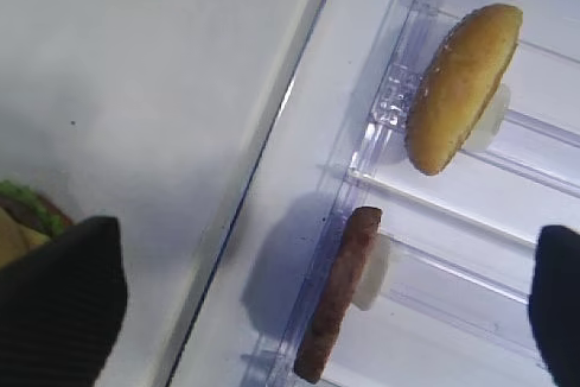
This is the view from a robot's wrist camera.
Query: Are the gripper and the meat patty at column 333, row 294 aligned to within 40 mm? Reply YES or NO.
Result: NO
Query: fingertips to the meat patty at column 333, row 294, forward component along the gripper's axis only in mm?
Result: about 111 mm
